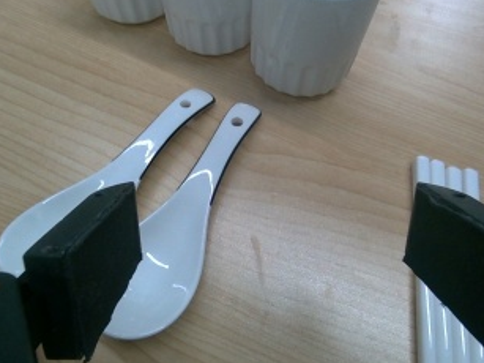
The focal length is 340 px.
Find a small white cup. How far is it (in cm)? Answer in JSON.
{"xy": [207, 14], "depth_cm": 19.0}
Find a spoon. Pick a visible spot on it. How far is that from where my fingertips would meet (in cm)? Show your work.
Where the fingertips would meet: at (268, 206), depth: about 11.2 cm
Spoon: at (155, 300), depth: about 13.5 cm
Ahead = object depth - fingertip depth = 13.5 - 11.2 = 2.3 cm
Right of the fingertips: about -4.3 cm
Down from the fingertips: about 3.9 cm
Total distance = sqrt(ahead^2 + right^2 + down^2) = sqrt(2.3^2 + (-4.3)^2 + 3.9^2) = 6.2 cm
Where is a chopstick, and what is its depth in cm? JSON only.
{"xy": [450, 351], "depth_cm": 14.0}
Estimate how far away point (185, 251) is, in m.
0.151
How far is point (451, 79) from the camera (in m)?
0.216
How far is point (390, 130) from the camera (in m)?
0.197
